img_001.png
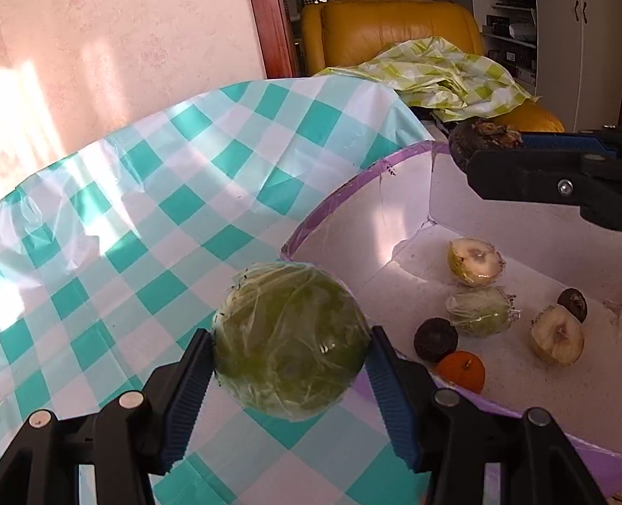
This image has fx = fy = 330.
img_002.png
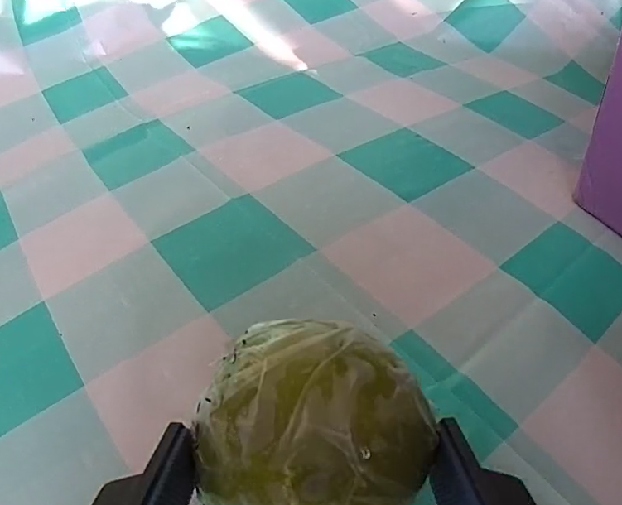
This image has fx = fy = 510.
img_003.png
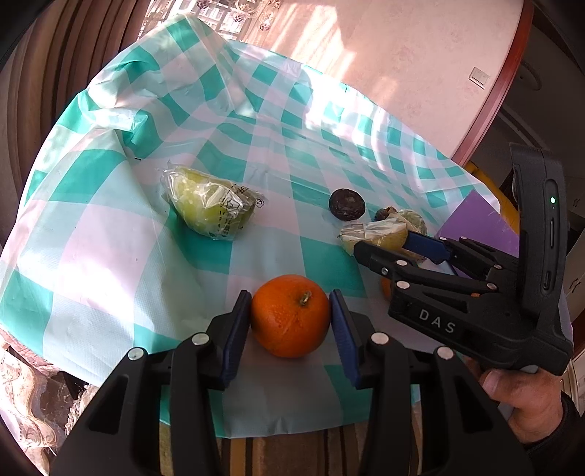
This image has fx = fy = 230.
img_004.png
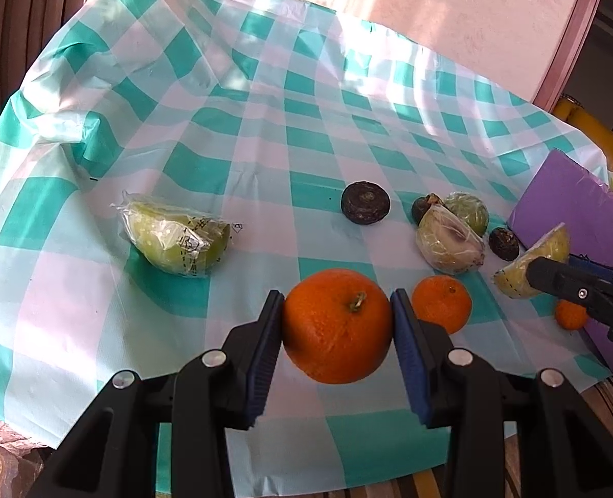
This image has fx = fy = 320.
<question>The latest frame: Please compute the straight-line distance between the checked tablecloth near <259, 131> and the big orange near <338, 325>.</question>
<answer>approx. 295 millimeters</answer>
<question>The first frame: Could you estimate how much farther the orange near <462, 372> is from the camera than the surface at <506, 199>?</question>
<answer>approx. 119 millimeters</answer>
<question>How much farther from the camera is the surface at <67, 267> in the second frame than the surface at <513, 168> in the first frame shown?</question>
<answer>129 millimeters</answer>
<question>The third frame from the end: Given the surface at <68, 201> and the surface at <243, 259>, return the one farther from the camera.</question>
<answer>the surface at <68, 201></answer>
